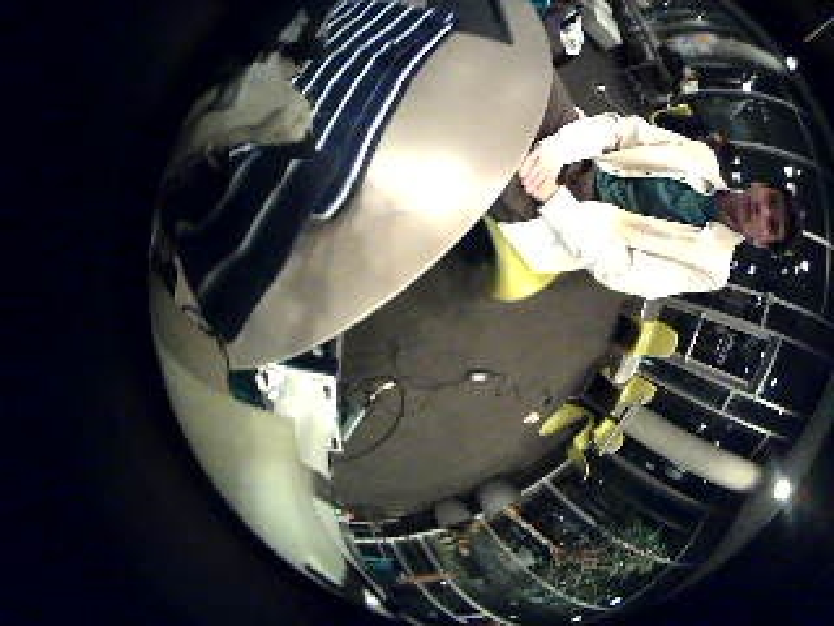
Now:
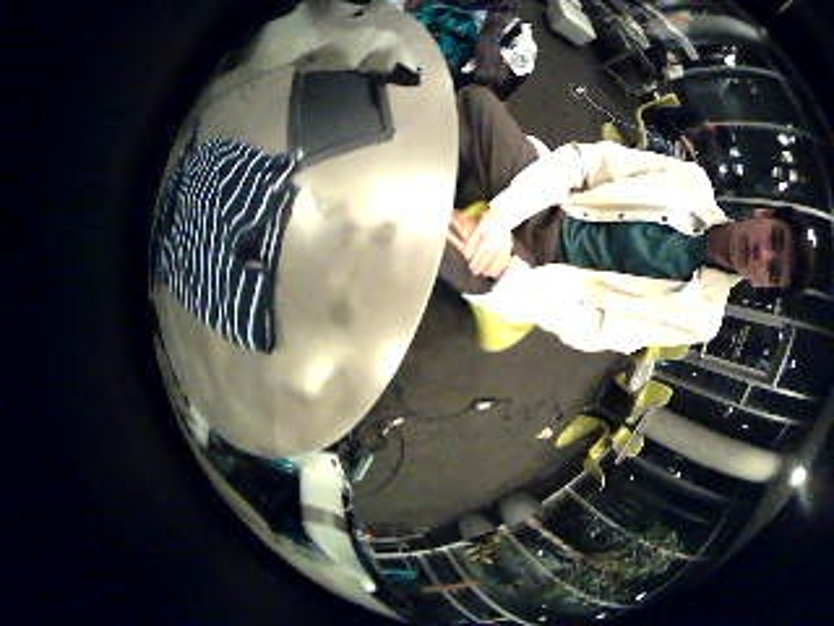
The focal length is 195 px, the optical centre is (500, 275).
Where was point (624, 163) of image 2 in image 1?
[650, 134]
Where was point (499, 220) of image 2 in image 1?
[552, 151]
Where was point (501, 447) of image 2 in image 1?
[489, 427]
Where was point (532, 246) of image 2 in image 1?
[571, 188]
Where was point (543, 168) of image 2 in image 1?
[585, 125]
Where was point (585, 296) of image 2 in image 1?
[617, 234]
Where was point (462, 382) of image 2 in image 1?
[461, 349]
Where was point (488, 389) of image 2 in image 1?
[485, 361]
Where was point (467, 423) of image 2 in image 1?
[459, 396]
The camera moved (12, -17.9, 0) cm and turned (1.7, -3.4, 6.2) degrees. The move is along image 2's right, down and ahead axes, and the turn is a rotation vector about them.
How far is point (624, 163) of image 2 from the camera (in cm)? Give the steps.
Match in image 1: (650, 134)
Lens distortion: too large to triangulate
Estimated depth ≈ 38.0 cm
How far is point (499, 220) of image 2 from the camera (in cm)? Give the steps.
Match in image 1: (552, 151)
Lens distortion: too large to triangulate
Estimated depth ≈ 42.9 cm
